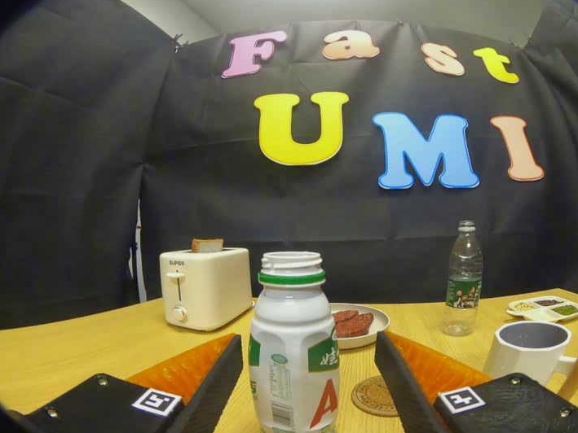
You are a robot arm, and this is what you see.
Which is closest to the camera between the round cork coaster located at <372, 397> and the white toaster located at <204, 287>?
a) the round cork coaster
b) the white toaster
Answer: a
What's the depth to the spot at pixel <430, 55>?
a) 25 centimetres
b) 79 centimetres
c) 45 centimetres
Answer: b
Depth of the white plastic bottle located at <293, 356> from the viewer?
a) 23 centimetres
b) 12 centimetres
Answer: b
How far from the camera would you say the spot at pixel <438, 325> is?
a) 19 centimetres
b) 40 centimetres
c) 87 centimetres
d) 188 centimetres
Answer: b
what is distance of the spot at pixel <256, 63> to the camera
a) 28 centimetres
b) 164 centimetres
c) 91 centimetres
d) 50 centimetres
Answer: c
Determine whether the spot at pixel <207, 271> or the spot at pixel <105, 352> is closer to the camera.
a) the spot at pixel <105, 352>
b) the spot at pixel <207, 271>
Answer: a
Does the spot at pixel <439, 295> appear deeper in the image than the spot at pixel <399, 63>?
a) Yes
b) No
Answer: b
